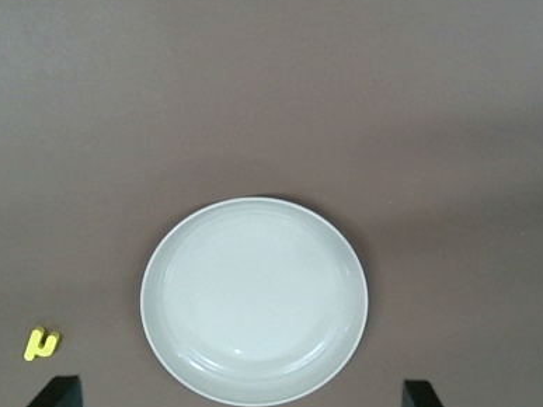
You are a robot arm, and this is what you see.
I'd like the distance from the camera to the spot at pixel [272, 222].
18.9 inches
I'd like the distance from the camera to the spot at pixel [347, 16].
17.3 inches
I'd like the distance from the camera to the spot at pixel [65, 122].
18.1 inches
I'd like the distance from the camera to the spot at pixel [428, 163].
18.5 inches
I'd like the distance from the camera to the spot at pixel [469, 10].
17.2 inches
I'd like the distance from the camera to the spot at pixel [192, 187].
18.7 inches
